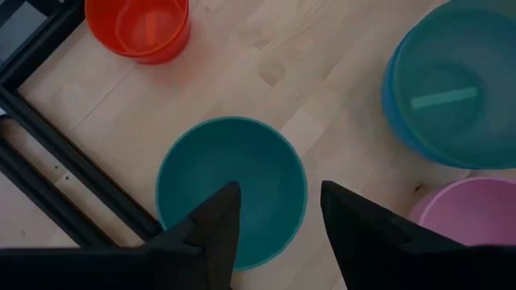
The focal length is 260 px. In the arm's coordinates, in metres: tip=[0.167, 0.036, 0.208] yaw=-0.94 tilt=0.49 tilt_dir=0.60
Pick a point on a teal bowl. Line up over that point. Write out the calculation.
Teal bowl: pixel (231, 149)
Spot straight below the gripper: (266, 187)
Gap right in the picture ≈ -0.040 m
Gap up in the picture ≈ 0.044 m
Picture right, in the arm's axes = (cos(yaw), sin(yaw)) = (cos(-0.94), sin(-0.94)) = (0.590, -0.808)
Picture up, in the arm's axes = (-sin(yaw), cos(yaw)) = (0.808, 0.590)
Move = gap right · picture right + gap up · picture up = -0.040 · (0.590, -0.808) + 0.044 · (0.808, 0.590) = (0.012, 0.058) m
New position = tip + move = (0.167, 0.036) + (0.012, 0.058) = (0.179, 0.094) m
Length of the move = √(0.012² + 0.058²) = 0.059 m
Already lined up (within 0.02 m)? 0.059 ≥ 0.02, so no
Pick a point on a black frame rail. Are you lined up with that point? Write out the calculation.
Black frame rail: pixel (61, 22)
Spot straight below the gripper: (266, 187)
Gap right in the picture ≈ -0.264 m
Gap up in the picture ≈ 0.211 m
Picture right, in the arm's axes = (cos(yaw), sin(yaw)) = (cos(-0.94), sin(-0.94)) = (0.590, -0.808)
Picture up, in the arm's axes = (-sin(yaw), cos(yaw)) = (0.808, 0.590)
Move = gap right · picture right + gap up · picture up = -0.264 · (0.590, -0.808) + 0.211 · (0.808, 0.590) = (0.015, 0.338) m
New position = tip + move = (0.167, 0.036) + (0.015, 0.338) = (0.182, 0.374) m
Length of the move = √(0.015² + 0.338²) = 0.338 m
Lined up (within 0.02 m)? 0.338 ≥ 0.02, so no
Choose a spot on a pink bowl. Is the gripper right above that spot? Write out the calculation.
Pink bowl: pixel (466, 212)
Spot straight below the gripper: (266, 187)
Gap right in the picture ≈ 0.234 m
Gap up in the picture ≈ -0.030 m
Picture right, in the arm's axes = (cos(yaw), sin(yaw)) = (cos(-0.94), sin(-0.94)) = (0.590, -0.808)
Picture up, in the arm's axes = (-sin(yaw), cos(yaw)) = (0.808, 0.590)
Move = gap right · picture right + gap up · picture up = 0.234 · (0.590, -0.808) + (-0.030) · (0.808, 0.590) = (0.114, -0.207) m
New position = tip + move = (0.167, 0.036) + (0.114, -0.207) = (0.281, -0.171) m
Length of the move = √(0.114² + (-0.207)²) = 0.236 m
Lined up (within 0.02 m)? 0.236 ≥ 0.02, so no
